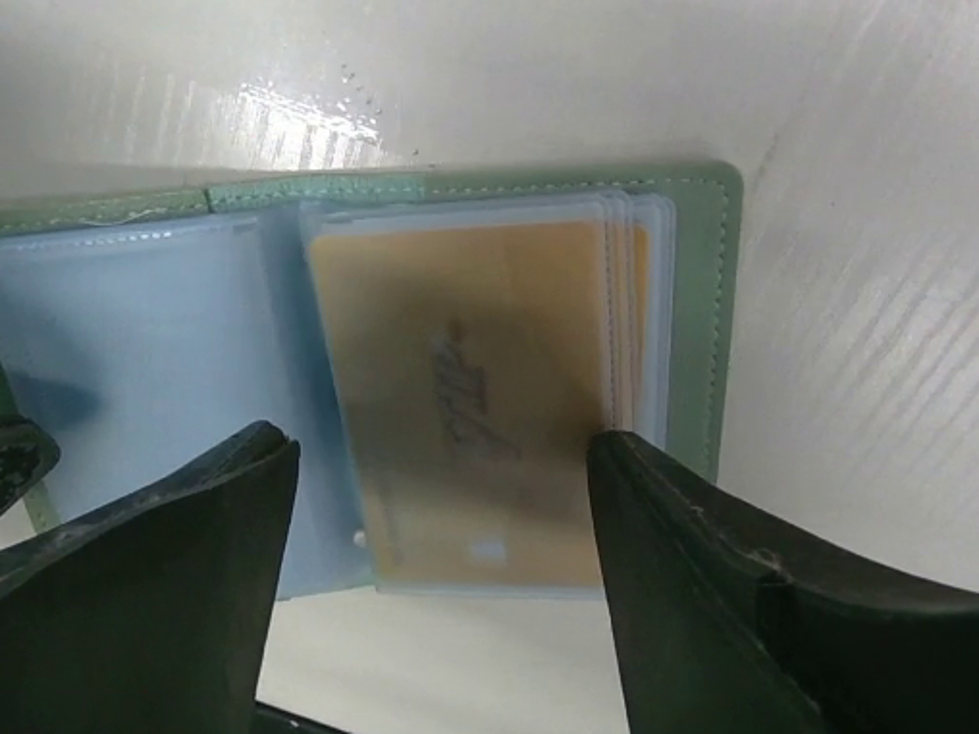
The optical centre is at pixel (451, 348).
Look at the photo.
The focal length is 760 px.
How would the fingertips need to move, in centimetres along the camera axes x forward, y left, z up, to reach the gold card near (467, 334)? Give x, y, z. -0.6, -0.5, 2.1
